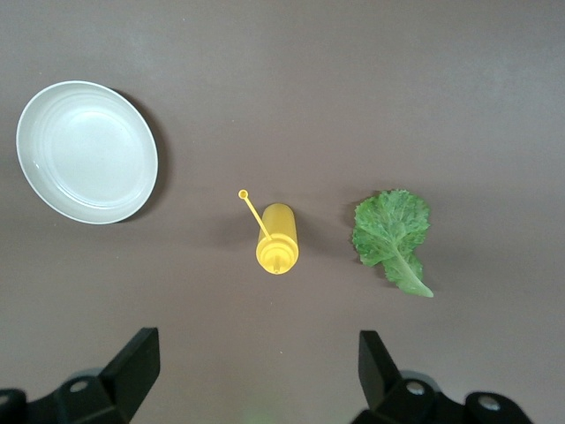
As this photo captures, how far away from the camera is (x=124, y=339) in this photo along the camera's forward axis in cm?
58.6

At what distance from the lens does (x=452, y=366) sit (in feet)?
1.915

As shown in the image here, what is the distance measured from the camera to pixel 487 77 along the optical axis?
1.484 ft

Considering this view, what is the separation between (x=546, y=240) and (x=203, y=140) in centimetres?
53.4

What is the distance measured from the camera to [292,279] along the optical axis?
21.50 inches

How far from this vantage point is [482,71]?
45.1 cm

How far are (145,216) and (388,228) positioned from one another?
1.203 feet

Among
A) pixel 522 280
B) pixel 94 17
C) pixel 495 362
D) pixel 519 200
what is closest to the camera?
pixel 94 17

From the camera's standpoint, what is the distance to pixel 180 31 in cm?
44.7

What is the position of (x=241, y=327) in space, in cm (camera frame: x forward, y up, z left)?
(57.4, -19.1, 7.3)

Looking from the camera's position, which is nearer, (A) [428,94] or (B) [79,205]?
(A) [428,94]

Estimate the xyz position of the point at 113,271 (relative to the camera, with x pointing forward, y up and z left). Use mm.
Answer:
(551, -94, 278)

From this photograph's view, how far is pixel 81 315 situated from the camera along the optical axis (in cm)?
57.5

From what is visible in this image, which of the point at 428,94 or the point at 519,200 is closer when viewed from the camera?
the point at 428,94

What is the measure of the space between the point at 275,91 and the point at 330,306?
0.344 meters

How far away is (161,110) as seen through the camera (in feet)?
1.565

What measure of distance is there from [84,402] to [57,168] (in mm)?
497

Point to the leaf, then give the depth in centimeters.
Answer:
(393,234), 49.7 centimeters
